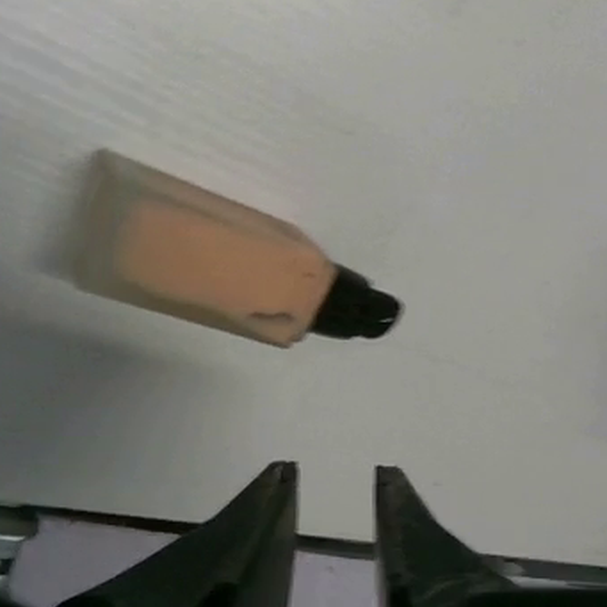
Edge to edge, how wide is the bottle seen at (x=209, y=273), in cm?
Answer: 3.7 centimeters
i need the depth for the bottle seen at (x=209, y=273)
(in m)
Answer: Somewhere near 0.190 meters.
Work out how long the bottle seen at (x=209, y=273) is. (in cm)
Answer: Looks like 10.1 centimeters.
